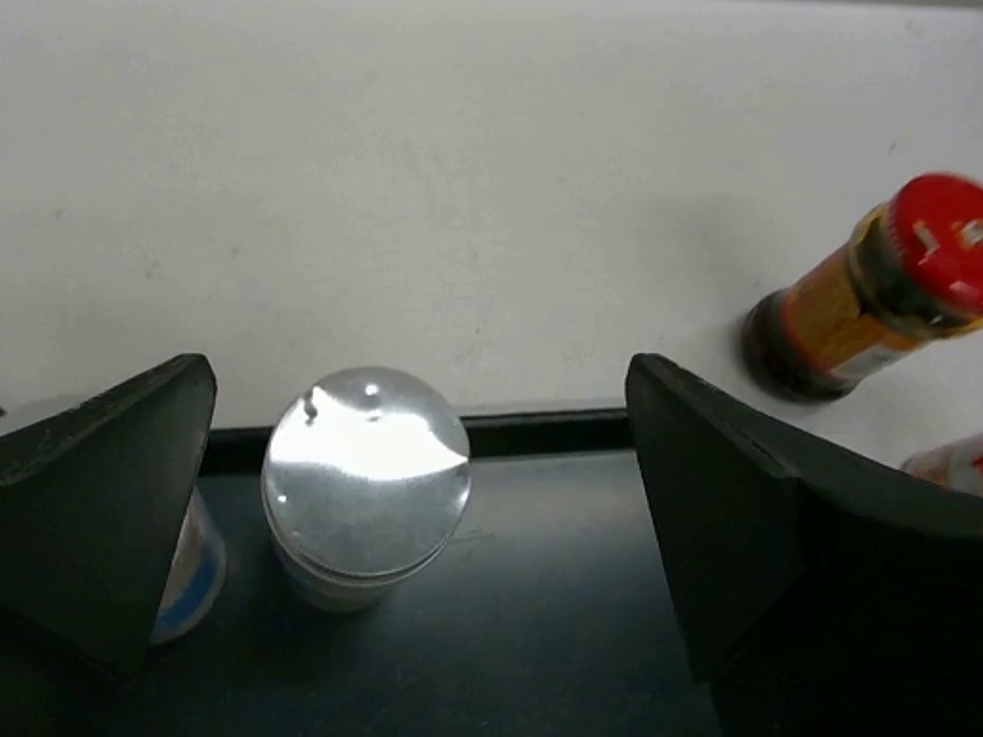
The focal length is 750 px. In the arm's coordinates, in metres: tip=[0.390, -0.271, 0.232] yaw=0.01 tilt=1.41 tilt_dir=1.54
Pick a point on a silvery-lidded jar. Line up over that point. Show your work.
Silvery-lidded jar: at (367, 474)
Going straight down, the gripper lands at: (376, 462)
Error right in the picture ≈ -0.003 m
Error up in the picture ≈ -0.003 m
Picture right, in the arm's axes = (cos(yaw), sin(yaw)) = (cos(0.01), sin(0.01)) = (1.000, 0.010)
Picture up, in the arm's axes = (-sin(yaw), cos(yaw)) = (-0.010, 1.000)
Move = error right · picture right + error up · picture up = -0.003 · (1.000, 0.010) + (-0.003) · (-0.010, 1.000) = (-0.003, -0.003) m
New position = tip + move = (0.390, -0.271) + (-0.003, -0.003) = (0.387, -0.274) m
Distance to move = √((-0.003)² + (-0.003)²) = 0.004 m
Lined up already (within 0.02 m)? 0.004 < 0.02, so yes
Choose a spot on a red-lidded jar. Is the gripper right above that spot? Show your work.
Red-lidded jar: at (943, 258)
Going straight down, the gripper lands at: (376, 462)
Error right in the picture ≈ 0.224 m
Error up in the picture ≈ 0.096 m
Picture right, in the arm's axes = (cos(yaw), sin(yaw)) = (cos(0.01), sin(0.01)) = (1.000, 0.010)
Picture up, in the arm's axes = (-sin(yaw), cos(yaw)) = (-0.010, 1.000)
Move = error right · picture right + error up · picture up = 0.224 · (1.000, 0.010) + 0.096 · (-0.010, 1.000) = (0.223, 0.098) m
New position = tip + move = (0.390, -0.271) + (0.223, 0.098) = (0.613, -0.173) m
Distance to move = √(0.223² + 0.098²) = 0.244 m
Lined up (within 0.02 m)? 0.244 ≥ 0.02, so no
